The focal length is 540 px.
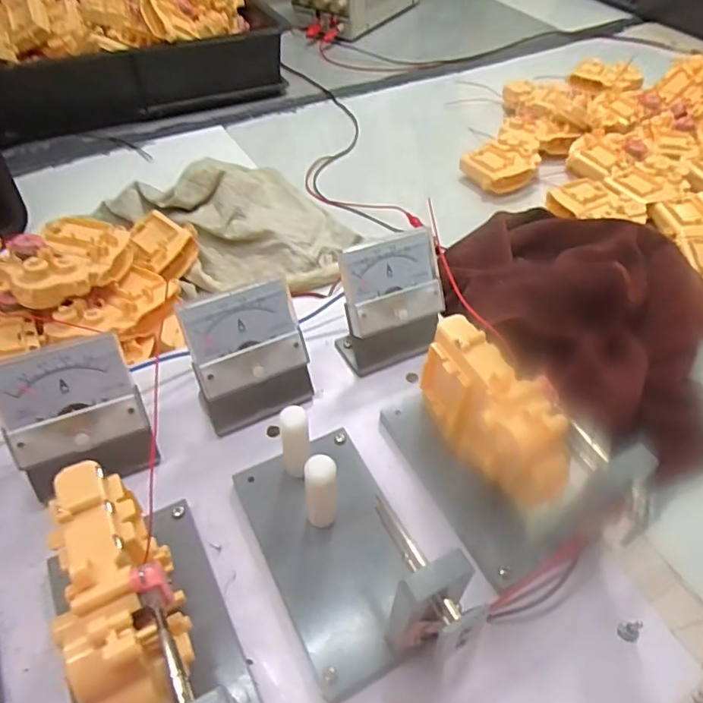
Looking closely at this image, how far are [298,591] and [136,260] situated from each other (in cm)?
32.6

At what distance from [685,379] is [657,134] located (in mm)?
397

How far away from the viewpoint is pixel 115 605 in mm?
182

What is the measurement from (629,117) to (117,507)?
0.782 meters

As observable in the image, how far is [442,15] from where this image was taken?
49.34 inches

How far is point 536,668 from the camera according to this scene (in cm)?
24.5

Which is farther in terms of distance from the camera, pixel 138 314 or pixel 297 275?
pixel 297 275

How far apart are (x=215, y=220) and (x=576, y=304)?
340mm

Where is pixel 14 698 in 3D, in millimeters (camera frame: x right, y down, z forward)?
(-143, 148, 229)

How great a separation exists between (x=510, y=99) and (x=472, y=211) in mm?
256

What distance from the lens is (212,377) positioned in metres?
0.297

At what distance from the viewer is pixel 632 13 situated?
1.065 meters

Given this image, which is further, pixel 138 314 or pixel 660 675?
pixel 138 314

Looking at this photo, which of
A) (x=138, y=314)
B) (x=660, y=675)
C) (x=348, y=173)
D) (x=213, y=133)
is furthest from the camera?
(x=213, y=133)

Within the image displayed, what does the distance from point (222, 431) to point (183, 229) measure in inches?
9.47

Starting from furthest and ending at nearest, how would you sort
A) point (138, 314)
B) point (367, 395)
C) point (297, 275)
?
point (297, 275)
point (138, 314)
point (367, 395)

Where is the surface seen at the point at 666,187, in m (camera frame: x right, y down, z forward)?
(0.351, -0.183, 0.601)

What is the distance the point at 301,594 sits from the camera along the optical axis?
0.846 feet

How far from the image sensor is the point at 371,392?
1.147 ft

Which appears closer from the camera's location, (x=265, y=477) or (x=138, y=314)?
(x=265, y=477)

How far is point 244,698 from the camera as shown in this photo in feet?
0.751

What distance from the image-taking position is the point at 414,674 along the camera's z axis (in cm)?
24.2

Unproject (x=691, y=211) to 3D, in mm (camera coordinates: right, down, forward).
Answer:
(357, -147, 564)
